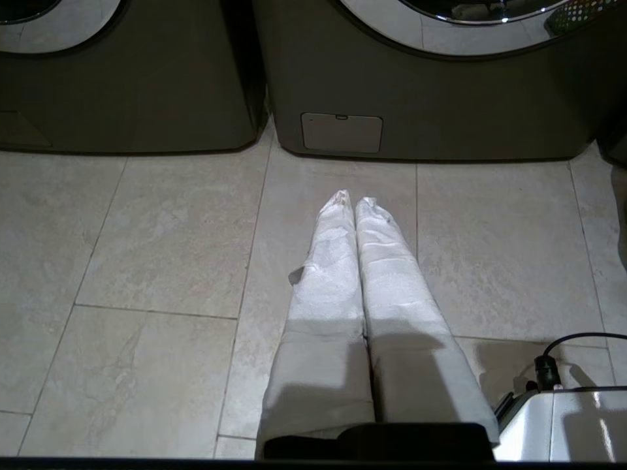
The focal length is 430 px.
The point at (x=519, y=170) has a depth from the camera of 927 millimeters.
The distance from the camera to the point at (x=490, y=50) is 667 millimeters.
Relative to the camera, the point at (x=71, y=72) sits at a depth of 772 millimeters.
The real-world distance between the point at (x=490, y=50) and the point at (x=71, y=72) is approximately 729 millimeters.
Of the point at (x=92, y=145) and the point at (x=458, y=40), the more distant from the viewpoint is the point at (x=92, y=145).
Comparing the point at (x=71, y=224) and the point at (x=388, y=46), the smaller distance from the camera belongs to the point at (x=388, y=46).
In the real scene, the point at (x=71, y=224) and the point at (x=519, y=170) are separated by 981 millimeters, point to point.
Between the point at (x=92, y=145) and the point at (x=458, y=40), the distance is 784 millimeters.
